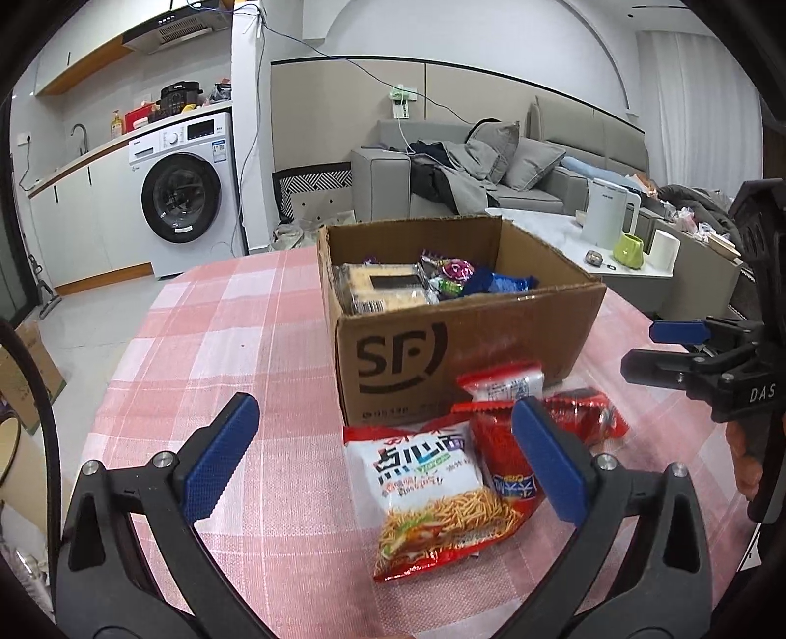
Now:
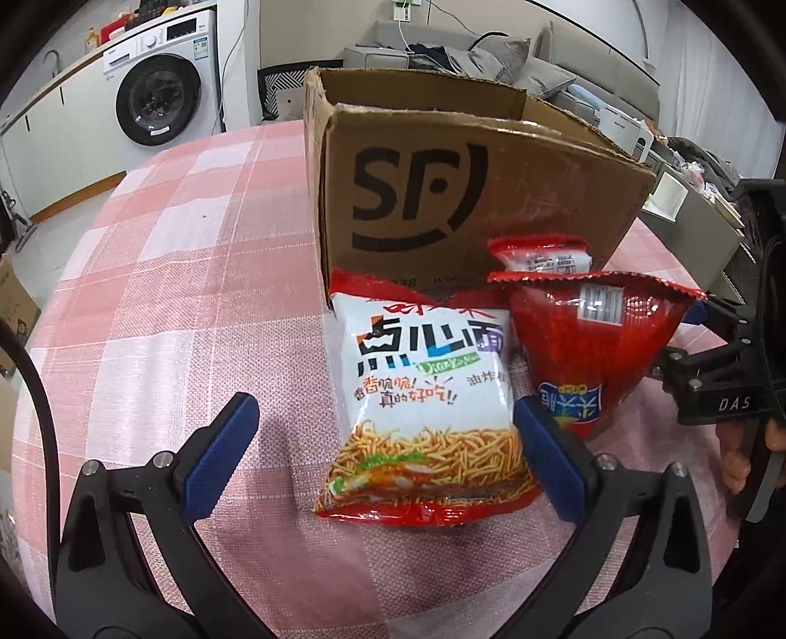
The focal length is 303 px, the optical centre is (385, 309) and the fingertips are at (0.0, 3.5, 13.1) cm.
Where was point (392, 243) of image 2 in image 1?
[387, 387]
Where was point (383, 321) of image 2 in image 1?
[386, 451]
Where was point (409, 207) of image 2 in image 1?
[396, 366]
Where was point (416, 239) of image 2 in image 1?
[404, 384]
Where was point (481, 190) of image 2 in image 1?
[445, 349]
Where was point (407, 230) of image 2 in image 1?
[396, 379]
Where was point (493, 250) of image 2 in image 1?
[460, 384]
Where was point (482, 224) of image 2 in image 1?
[452, 363]
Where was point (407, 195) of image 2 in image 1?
[393, 360]
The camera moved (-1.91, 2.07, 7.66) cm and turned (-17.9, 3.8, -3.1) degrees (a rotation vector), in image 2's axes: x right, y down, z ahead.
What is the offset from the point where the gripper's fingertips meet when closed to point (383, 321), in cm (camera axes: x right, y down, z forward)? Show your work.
Same point in image 1: (386, 451)
Lens distortion: small
Corrected for the turn = (386, 451) rotated by (17.9, -3.8, 3.1) degrees = (362, 347)
Parallax in y = 347 - 321 = 26 px
Pixels from centre = 347 - 309 = 38 px
Depth = (focal length × move down - pixels from centre × move ahead) / parallax = (303 × 2.07 - 38 × 7.66) / 26 = (627.21 - 291.08) / 26 = 336.13 / 26 = 12.9 cm
Right of the camera = (x - centre x) × depth / focal length = (383 - 385) × 12.9 / 303 = -0.1 cm
Down from the camera = (y - centre y) × depth / focal length = (321 - 309) × 12.9 / 303 = 0.5 cm
From the fingertips = (right, down, depth) - fingertips = (-0.1, 0.5, 12.9) - (0.0, 3.5, 13.1) = (-0.1, -3.0, -0.2) cm
Between the fingers? no
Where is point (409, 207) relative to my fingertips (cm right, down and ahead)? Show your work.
Same point in image 1: (396, 366)
Lens distortion: too large to triangulate
Depth by eye ≈ 12.5 cm
Right of the camera ≈ 1.0 cm
Down from the camera ≈ -4.4 cm
From the fingertips = (right, down, depth) - fingertips = (1.0, -4.4, 12.5) - (0.0, 3.5, 13.1) = (1.0, -7.9, -0.6) cm
Between the fingers? no
